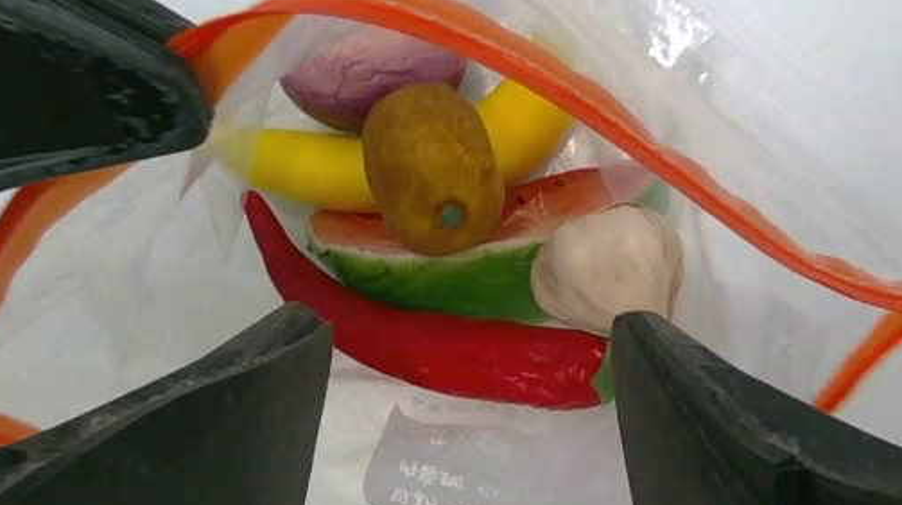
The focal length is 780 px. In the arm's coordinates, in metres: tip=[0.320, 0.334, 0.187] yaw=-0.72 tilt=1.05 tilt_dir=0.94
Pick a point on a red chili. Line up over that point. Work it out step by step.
Red chili: pixel (477, 359)
Where the gripper would land: (521, 337)
Gap right in the image ≈ -0.015 m
Gap up in the image ≈ -0.008 m
Image right, in the arm's axes = (cos(yaw), sin(yaw)) = (cos(-0.72), sin(-0.72)) = (0.752, -0.659)
Image up, in the arm's axes = (-sin(yaw), cos(yaw)) = (0.659, 0.752)
Move = gap right · image right + gap up · image up = -0.015 · (0.752, -0.659) + (-0.008) · (0.659, 0.752) = (-0.017, 0.004) m
New position = tip + move = (0.320, 0.334) + (-0.017, 0.004) = (0.303, 0.338) m
Distance to move = √((-0.017)² + 0.004²) = 0.017 m
Lined up before moving (within 0.02 m)? 0.017 < 0.02, so yes
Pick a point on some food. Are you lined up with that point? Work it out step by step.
Food: pixel (382, 59)
Where the gripper would land: (521, 337)
Gap right in the image ≈ -0.051 m
Gap up in the image ≈ 0.100 m
Image right, in the arm's axes = (cos(yaw), sin(yaw)) = (cos(-0.72), sin(-0.72)) = (0.752, -0.659)
Image up, in the arm's axes = (-sin(yaw), cos(yaw)) = (0.659, 0.752)
Move = gap right · image right + gap up · image up = -0.051 · (0.752, -0.659) + 0.100 · (0.659, 0.752) = (0.028, 0.109) m
New position = tip + move = (0.320, 0.334) + (0.028, 0.109) = (0.348, 0.443) m
Distance to move = √(0.028² + 0.109²) = 0.113 m
Lined up (within 0.02 m)? 0.113 ≥ 0.02, so no
